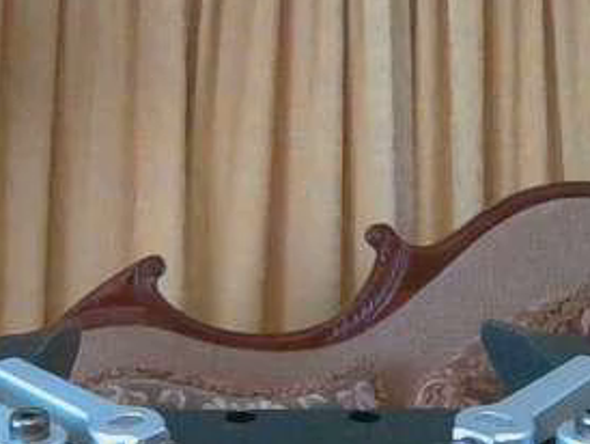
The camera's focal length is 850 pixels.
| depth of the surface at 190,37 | 254 cm |
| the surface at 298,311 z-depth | 262 cm |
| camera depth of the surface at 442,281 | 213 cm |
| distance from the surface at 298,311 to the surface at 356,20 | 91 cm |
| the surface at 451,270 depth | 213 cm |
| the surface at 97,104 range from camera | 252 cm |
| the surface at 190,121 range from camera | 255 cm |
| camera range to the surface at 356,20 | 262 cm |
